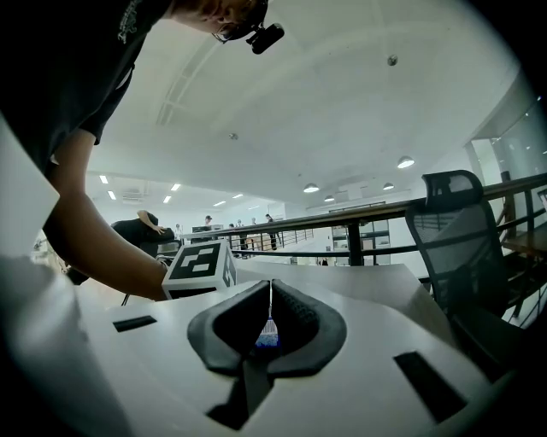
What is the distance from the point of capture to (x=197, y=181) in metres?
3.01

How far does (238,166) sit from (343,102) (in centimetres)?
328.2

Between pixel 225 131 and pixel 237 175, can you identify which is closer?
pixel 225 131

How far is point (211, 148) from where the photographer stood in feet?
10.12

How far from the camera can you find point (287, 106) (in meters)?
2.38

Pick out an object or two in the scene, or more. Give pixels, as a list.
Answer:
- black mesh office chair (453,230)

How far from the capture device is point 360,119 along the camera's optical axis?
2559 mm

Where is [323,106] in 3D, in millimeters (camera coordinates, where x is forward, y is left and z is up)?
(2347, -1228, 2510)

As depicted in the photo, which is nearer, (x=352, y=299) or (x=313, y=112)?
(x=352, y=299)

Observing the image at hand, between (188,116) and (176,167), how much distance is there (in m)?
1.20

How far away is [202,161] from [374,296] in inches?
148.63

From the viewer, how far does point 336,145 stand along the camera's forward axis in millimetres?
3576

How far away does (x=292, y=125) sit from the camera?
2.92 metres

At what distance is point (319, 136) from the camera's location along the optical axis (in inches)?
128.96

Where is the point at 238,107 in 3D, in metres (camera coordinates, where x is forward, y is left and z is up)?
(2.285, 0.675, 2.332)

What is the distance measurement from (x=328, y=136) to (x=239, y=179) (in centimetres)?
298.5

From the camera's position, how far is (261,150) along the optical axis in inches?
145.35
